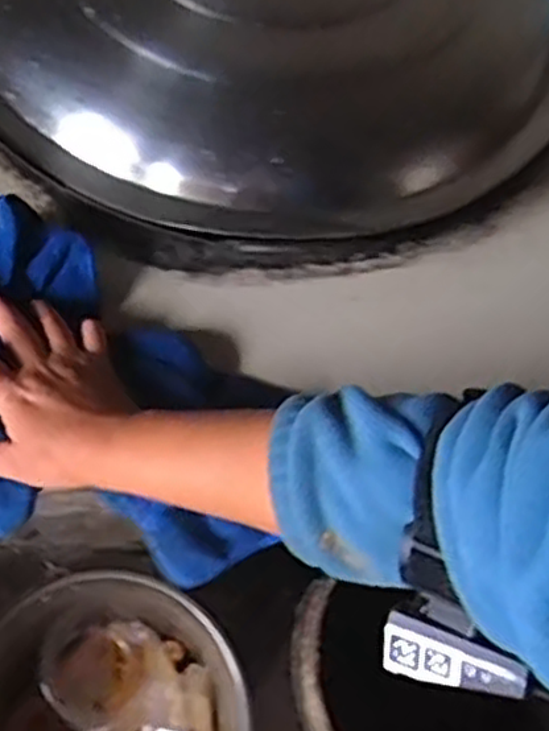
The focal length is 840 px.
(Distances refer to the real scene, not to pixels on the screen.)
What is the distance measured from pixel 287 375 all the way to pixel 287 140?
0.17m

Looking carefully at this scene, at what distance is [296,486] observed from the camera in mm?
415

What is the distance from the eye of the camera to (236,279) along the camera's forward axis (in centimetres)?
63.0

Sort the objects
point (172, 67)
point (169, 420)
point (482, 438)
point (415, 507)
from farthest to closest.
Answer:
point (172, 67) > point (169, 420) > point (415, 507) > point (482, 438)

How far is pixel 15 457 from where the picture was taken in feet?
1.70

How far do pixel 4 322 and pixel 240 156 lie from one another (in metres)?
0.20

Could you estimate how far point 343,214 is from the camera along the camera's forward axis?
61.9 cm

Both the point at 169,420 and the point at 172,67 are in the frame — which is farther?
the point at 172,67

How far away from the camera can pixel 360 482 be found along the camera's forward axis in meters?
0.39

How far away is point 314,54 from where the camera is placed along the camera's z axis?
62.4 centimetres

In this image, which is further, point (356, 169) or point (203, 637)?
point (203, 637)

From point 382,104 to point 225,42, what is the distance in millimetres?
136

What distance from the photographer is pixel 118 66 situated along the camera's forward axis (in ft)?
1.95

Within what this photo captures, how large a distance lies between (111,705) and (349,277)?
684 mm

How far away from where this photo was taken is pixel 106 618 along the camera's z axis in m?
1.11

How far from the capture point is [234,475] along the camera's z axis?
0.47m

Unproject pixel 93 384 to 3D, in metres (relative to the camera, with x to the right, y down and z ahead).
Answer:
(-0.117, 0.012, 0.543)

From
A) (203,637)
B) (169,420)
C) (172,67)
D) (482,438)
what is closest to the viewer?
(482,438)

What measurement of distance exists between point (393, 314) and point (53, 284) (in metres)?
0.27

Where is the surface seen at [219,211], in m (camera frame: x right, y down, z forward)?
(-0.040, -0.112, 0.601)

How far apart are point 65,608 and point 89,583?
0.06 m

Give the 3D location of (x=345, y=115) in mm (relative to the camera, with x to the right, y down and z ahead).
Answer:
(55, -193, 634)

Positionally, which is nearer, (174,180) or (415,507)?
(415,507)
